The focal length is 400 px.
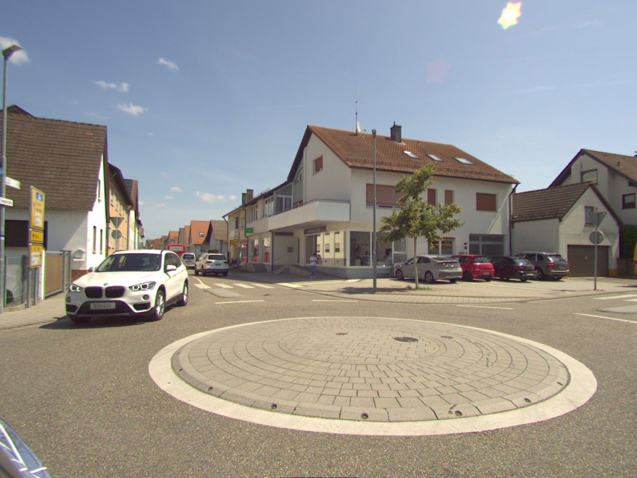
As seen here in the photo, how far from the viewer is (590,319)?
29.7 feet

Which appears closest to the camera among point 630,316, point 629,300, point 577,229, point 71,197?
point 630,316

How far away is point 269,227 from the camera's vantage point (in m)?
33.0

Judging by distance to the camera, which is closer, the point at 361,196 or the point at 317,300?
the point at 317,300

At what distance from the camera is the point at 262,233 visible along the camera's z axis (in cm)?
3549

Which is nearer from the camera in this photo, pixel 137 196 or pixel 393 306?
pixel 393 306

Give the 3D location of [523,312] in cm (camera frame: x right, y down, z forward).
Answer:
(536, 186, 1037)

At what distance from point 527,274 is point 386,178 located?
9733 millimetres

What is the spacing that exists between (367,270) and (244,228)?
798 inches

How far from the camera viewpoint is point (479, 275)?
21.8m

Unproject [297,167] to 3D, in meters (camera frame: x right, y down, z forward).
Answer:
(-1.72, -5.83, 33.24)

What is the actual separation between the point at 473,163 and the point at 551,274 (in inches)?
419

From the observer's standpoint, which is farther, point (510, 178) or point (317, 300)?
point (510, 178)

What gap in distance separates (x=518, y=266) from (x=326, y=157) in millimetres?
13905

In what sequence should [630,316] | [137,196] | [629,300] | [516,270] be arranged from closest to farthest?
[630,316], [629,300], [516,270], [137,196]

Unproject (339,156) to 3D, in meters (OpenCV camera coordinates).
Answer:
(1.31, -4.99, 24.69)

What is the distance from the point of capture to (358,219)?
24261 mm

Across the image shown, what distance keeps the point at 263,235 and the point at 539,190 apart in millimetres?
22929

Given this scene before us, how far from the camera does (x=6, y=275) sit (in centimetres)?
1024

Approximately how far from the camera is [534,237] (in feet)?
88.5

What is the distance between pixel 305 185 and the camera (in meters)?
31.5

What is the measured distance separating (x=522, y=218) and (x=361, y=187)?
12632 millimetres

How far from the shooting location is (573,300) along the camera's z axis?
14.3 meters
